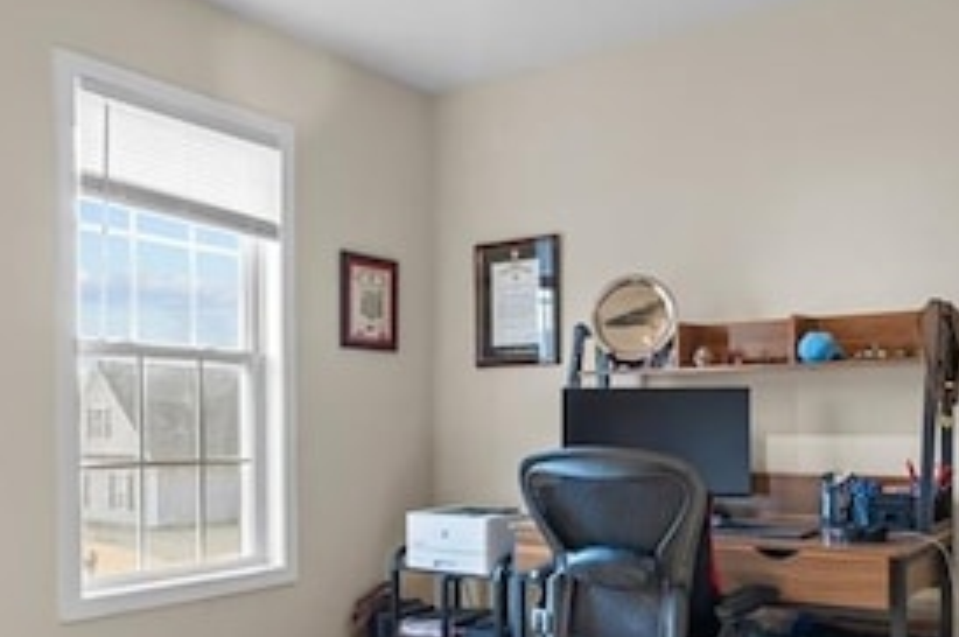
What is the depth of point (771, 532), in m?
2.97
